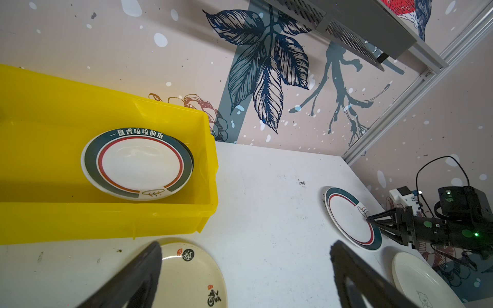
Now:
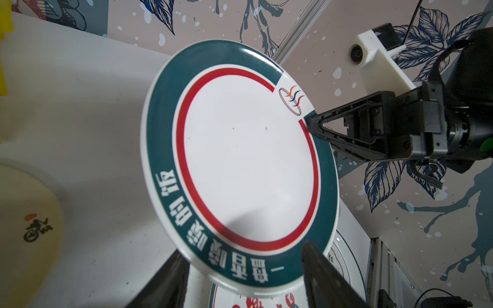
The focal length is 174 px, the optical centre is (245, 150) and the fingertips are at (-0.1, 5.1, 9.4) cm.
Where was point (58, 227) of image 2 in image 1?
[223, 299]
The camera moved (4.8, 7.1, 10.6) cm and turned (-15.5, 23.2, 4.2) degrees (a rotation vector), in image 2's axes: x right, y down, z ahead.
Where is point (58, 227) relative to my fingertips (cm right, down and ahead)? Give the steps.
Match in image 1: (223, 299)
Lens distortion: small
Corrected for the turn = (223, 299) rotated by (15.5, -23.2, -4.2) degrees = (164, 247)
Shift in x = 164 - 58 = 106 px
Pixels from centre = 164 - 245 = -81 px
Depth = (focal length · move right - pixels from centre · move ahead) / shift = (174 · 4.8 - (-81) · 10.6) / 106 = (835.2 - (-858.6)) / 106 = 1693.8 / 106 = 16.0 cm
Right of the camera ≈ -17.3 cm
Down from the camera ≈ 6.6 cm
From the fingertips = (right, down, depth) - fingertips = (-17.3, 6.6, 16.0) - (-0.1, 5.1, 9.4) = (-17.2, 1.5, 6.6) cm
Is that point where the fingertips would close? no
